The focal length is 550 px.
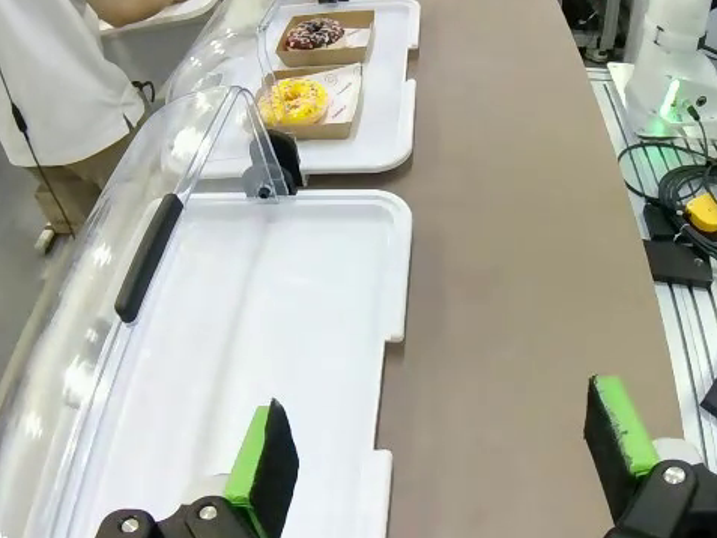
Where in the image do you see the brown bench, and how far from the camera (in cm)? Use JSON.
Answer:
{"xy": [516, 239], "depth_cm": 54.2}

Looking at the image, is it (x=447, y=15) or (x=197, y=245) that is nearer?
(x=197, y=245)

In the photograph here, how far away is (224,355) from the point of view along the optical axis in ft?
1.608

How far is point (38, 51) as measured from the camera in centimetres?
72.9

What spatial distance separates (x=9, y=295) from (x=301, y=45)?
165.5 centimetres

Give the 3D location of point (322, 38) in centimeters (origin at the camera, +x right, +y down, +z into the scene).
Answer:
(-5.8, -34.7, 77.1)

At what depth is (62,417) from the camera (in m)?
0.261

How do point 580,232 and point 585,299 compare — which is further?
point 580,232

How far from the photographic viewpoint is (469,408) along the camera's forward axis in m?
0.437

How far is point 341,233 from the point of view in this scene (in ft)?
1.840

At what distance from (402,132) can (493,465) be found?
391mm

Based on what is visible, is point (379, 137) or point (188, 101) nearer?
point (188, 101)

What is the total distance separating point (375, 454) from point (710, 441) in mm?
404

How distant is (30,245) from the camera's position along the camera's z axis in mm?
1926

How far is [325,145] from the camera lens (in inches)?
25.28

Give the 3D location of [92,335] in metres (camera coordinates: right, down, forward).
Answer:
(-0.152, 0.039, 0.286)

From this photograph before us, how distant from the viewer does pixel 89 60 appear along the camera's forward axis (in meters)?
0.814

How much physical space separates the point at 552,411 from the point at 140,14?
3.471 feet

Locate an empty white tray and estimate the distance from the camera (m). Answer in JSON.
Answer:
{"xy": [275, 359], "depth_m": 0.480}
